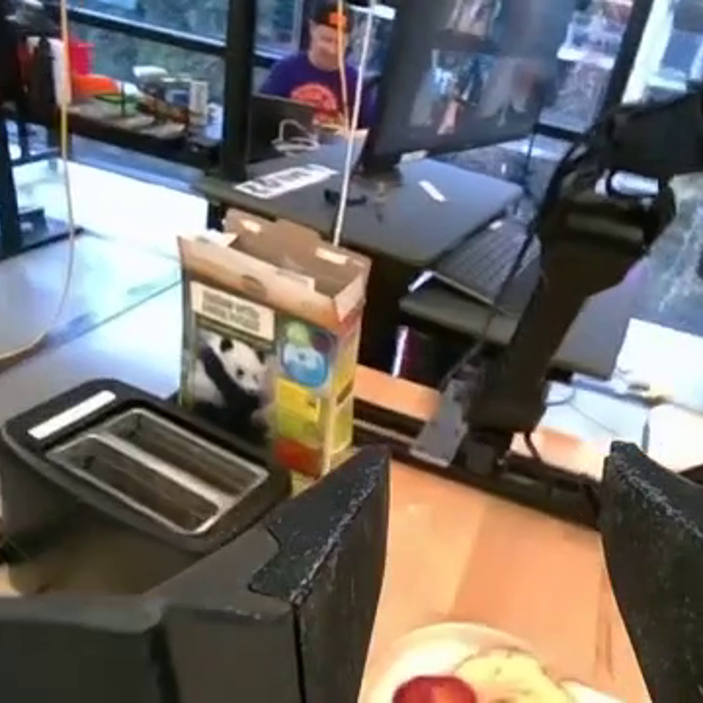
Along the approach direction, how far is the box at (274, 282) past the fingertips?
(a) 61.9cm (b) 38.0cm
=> (b)
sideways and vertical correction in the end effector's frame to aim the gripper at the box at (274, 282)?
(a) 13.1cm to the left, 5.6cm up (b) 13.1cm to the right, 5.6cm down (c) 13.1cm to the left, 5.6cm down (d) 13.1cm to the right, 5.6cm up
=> (c)
